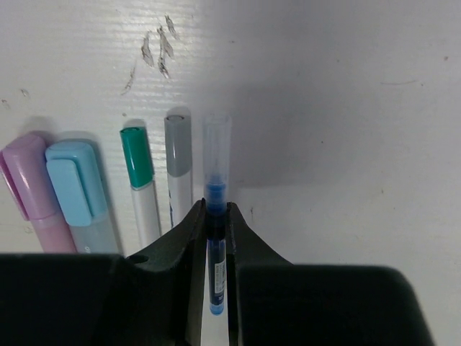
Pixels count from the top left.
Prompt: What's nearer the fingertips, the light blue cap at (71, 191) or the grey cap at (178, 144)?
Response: grey cap

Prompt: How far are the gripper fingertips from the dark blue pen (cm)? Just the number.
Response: 2

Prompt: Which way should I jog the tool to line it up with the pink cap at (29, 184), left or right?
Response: left

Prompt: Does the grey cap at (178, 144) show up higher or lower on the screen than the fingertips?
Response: higher

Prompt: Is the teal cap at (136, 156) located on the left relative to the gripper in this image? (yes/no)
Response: yes

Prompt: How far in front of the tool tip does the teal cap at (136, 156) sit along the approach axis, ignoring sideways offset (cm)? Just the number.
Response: 2

